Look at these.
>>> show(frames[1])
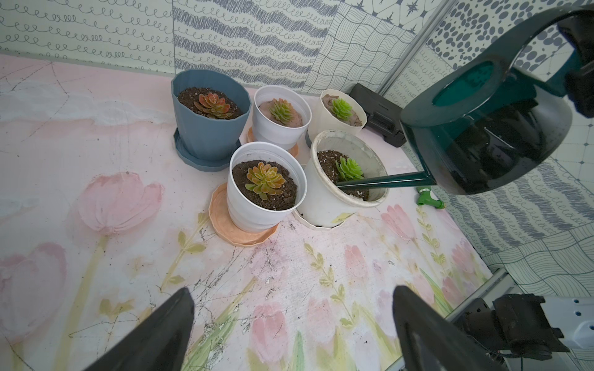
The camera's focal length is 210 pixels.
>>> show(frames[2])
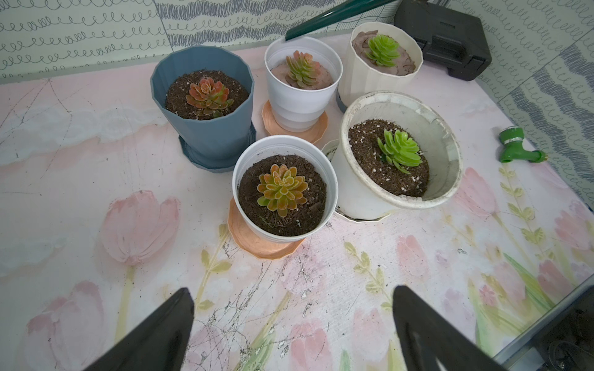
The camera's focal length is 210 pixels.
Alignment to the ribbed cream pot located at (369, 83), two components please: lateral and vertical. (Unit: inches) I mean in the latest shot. 5.3 in to the right, 2.6 in up
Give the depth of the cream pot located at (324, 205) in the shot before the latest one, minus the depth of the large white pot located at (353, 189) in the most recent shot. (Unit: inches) 4.0 in
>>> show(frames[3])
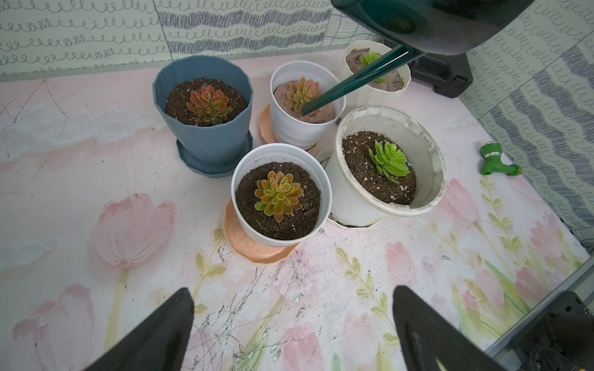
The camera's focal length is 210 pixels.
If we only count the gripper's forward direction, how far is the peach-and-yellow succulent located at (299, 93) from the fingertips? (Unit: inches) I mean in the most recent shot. 11.8 in
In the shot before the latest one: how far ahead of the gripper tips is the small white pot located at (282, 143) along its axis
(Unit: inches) 8.5 in
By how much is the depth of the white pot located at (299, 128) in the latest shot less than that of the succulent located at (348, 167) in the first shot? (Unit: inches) 3.3 in
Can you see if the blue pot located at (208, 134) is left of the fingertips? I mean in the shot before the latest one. yes
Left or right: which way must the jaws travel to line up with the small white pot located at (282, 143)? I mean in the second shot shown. left
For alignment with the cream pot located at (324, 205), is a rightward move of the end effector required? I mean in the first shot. yes
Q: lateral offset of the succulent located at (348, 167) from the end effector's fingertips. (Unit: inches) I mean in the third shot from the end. 4.3 in to the right
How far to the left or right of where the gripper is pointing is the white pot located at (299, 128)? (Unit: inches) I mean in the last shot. 0.4 in to the right
